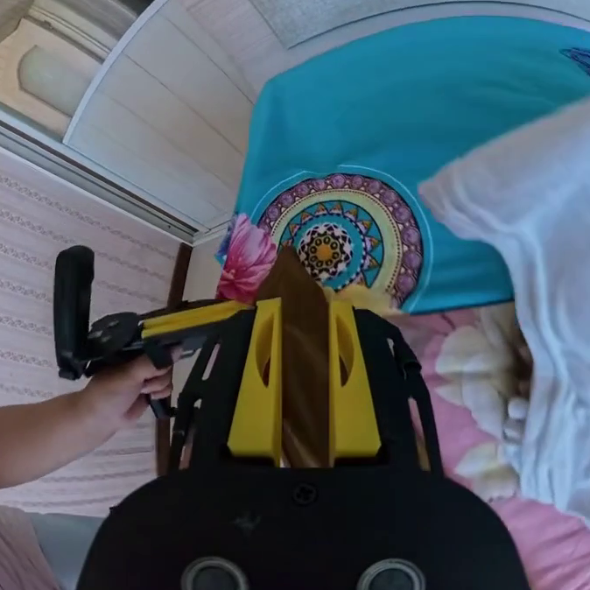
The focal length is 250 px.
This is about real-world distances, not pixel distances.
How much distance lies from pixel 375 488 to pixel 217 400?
0.052 m

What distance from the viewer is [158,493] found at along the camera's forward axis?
0.135ft

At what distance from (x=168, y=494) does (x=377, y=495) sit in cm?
4.8

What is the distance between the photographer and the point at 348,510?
0.039m

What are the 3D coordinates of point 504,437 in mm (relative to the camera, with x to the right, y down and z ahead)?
(159, 108, 125)

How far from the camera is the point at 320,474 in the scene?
4.6 cm

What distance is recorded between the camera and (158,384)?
0.210 metres

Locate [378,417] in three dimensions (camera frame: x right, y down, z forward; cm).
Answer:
(2.4, 3.5, 6.3)

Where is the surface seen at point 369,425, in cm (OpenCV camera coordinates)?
(2.1, 3.7, 6.1)

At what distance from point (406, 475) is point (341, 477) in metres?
0.015

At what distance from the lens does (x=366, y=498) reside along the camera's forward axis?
4.1 centimetres

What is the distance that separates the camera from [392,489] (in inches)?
1.62

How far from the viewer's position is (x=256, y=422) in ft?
0.212

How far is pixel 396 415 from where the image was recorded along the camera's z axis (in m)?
0.063

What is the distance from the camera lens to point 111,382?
0.178 meters

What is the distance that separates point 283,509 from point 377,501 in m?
0.020
